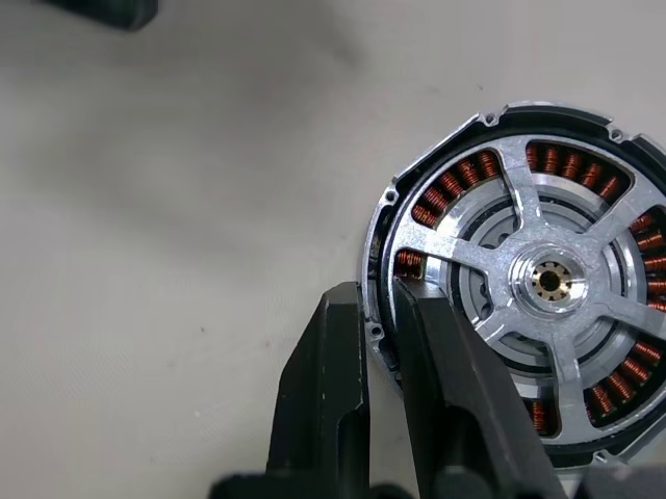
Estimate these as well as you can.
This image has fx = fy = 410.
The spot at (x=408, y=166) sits 11.7 centimetres from the camera.
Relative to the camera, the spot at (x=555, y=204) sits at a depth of 11.5 centimetres.
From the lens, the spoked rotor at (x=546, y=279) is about 10.8 centimetres away.
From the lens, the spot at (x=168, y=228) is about 12.7 centimetres away.
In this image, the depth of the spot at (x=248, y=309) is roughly 12.6 centimetres.
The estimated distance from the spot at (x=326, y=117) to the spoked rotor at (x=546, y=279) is 8.3 centimetres.
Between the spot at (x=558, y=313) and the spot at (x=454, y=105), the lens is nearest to the spot at (x=558, y=313).
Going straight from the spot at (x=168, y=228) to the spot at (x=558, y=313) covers 11.4 centimetres.
